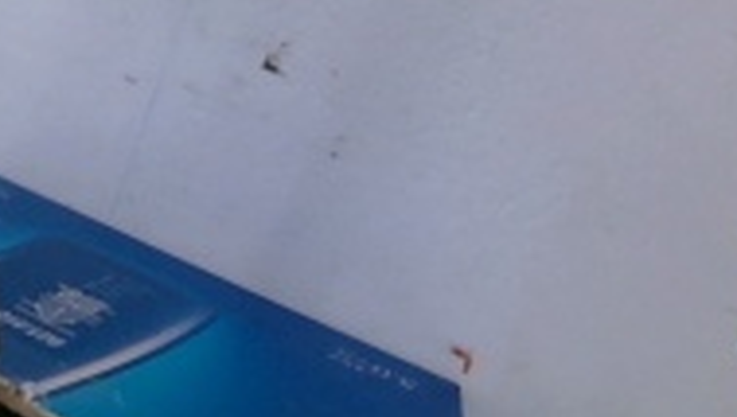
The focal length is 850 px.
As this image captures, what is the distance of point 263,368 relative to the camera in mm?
263

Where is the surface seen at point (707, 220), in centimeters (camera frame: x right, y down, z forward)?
(12.5, 0.4, 32.5)

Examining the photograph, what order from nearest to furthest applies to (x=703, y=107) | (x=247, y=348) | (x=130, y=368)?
1. (x=130, y=368)
2. (x=247, y=348)
3. (x=703, y=107)

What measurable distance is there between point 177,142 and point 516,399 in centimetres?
16.7

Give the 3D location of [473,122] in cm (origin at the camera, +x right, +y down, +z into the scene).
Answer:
(3.9, -3.3, 32.7)

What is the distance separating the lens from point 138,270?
302mm

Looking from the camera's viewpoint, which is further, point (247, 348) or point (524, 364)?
point (524, 364)

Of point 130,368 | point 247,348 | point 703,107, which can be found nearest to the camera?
point 130,368

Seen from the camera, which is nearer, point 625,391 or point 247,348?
point 247,348

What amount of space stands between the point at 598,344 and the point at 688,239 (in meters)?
0.051

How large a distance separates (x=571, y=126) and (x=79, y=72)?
0.640 feet

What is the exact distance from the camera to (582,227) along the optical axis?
32.8 centimetres

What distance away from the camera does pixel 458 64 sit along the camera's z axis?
325 millimetres

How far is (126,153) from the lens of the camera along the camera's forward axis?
33.7 centimetres

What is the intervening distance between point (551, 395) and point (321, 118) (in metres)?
0.139

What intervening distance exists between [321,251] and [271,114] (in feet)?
0.188

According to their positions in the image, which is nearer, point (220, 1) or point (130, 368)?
point (130, 368)

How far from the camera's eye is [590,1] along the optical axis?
32.0 cm

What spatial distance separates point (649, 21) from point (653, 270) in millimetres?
93

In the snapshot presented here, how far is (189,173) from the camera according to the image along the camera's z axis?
33.6 cm

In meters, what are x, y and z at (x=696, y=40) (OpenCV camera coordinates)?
(0.119, -0.062, 0.319)

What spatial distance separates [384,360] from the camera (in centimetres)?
32.5

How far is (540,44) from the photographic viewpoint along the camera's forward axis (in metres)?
0.323
